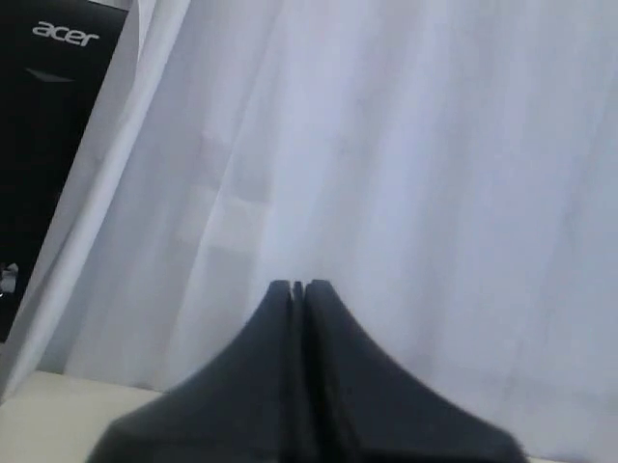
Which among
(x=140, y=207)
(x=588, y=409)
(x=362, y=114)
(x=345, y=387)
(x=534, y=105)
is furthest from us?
(x=588, y=409)

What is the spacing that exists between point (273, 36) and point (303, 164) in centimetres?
17.9

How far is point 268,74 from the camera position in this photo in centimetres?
65.3

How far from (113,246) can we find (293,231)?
24.3 cm

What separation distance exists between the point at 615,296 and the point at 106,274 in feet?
2.54

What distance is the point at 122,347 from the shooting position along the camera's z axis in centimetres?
66.2

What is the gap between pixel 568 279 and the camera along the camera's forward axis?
29.81 inches

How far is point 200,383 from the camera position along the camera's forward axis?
0.07 m

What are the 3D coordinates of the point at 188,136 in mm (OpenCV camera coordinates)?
(-159, -99, 640)

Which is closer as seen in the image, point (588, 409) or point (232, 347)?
point (232, 347)

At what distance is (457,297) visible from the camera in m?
0.73

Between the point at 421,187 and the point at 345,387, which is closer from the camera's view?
the point at 345,387

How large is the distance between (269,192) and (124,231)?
0.20m

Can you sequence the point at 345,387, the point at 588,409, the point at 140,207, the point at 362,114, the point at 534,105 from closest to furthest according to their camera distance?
the point at 345,387 < the point at 140,207 < the point at 362,114 < the point at 534,105 < the point at 588,409

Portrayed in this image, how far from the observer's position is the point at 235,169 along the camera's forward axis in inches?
25.70

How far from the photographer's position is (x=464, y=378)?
0.75m

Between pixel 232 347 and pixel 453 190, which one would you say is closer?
pixel 232 347

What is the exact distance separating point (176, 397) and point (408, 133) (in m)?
0.67

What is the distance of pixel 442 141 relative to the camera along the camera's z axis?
27.91 inches

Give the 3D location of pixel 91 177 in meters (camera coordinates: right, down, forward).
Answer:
(-0.275, -0.042, 0.609)

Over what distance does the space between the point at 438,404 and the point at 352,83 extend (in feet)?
2.13

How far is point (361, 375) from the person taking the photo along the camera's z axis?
0.07 meters

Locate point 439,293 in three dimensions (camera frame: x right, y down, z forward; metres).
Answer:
(0.202, 0.128, 0.728)
